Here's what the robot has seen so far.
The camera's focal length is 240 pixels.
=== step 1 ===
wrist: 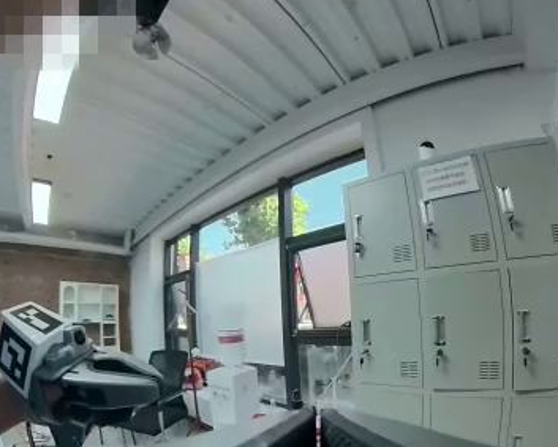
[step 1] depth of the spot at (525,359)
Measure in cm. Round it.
45 cm

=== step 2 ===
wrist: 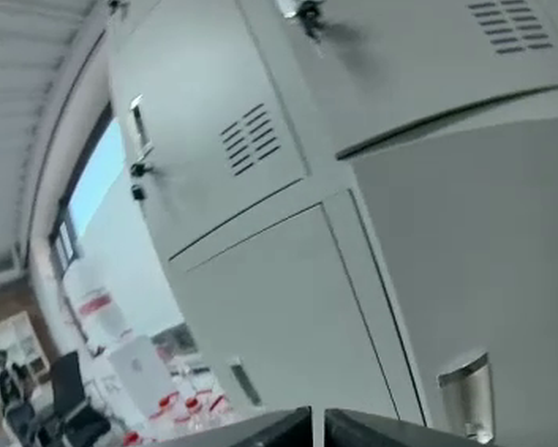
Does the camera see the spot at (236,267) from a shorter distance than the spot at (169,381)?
yes

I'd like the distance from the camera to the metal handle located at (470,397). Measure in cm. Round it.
18 cm

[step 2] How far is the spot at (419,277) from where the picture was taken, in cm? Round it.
22 cm

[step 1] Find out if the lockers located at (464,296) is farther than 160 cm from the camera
no

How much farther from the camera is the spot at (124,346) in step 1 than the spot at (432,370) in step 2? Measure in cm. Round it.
378 cm

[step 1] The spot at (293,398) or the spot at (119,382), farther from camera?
the spot at (293,398)

